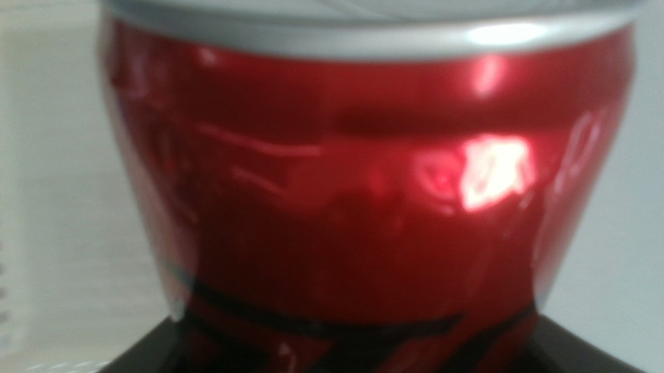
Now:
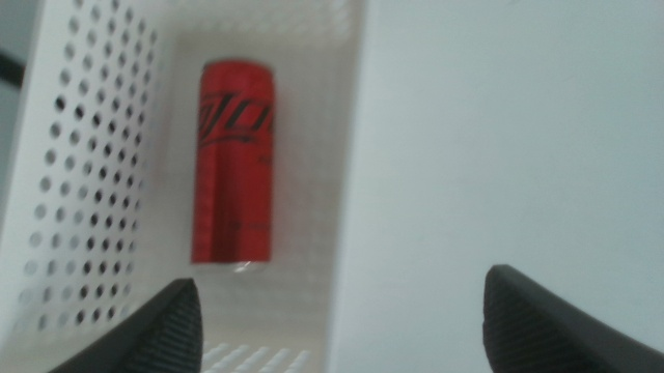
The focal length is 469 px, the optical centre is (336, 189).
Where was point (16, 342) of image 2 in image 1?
out of view
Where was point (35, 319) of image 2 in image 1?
out of view
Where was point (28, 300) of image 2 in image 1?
out of view
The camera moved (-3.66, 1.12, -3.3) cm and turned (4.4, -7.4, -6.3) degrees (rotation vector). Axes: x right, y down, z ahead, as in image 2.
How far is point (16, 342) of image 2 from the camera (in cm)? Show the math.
Match in image 1: out of view, so can't triangulate
Depth by eye ≈ 23.9 cm
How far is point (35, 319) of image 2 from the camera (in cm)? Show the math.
Match in image 1: out of view, so can't triangulate
Depth by eye ≈ 25.2 cm
